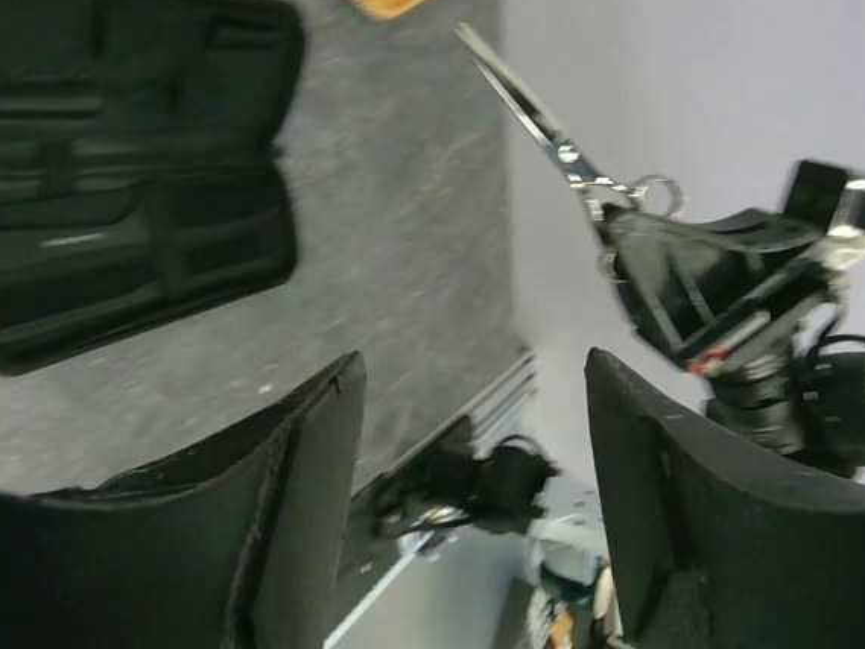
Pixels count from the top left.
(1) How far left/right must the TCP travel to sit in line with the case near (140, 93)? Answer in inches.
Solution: left 7.7
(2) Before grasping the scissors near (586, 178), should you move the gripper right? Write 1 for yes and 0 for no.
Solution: 1
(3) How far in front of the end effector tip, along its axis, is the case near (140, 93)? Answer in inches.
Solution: 8.9
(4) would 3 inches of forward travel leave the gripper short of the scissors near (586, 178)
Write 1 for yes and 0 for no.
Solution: 1
